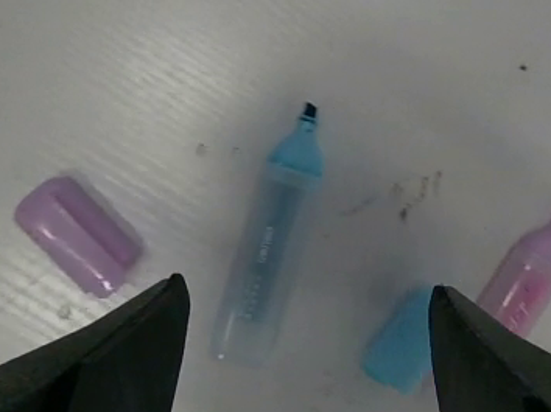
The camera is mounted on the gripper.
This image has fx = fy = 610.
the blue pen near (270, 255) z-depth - 24.0 centimetres
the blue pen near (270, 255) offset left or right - left 1.9 centimetres
